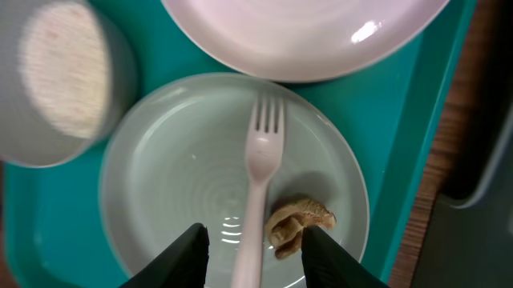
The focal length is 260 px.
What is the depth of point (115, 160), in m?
0.194
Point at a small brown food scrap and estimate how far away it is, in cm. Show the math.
Pixel: (305, 213)
Edges: (270, 241), (324, 206)
Apparent size = √((324 − 270)² + (241 − 206)²) = 64 px
Actual size ≈ 4.5 cm
Distance from the camera = focal length × actual size ÷ apparent size = 260 × 4.5 ÷ 64 = 18.3 cm
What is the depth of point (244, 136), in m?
0.184
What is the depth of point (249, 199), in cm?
19.1
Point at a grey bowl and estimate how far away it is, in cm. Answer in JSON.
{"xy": [36, 146], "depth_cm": 19.0}
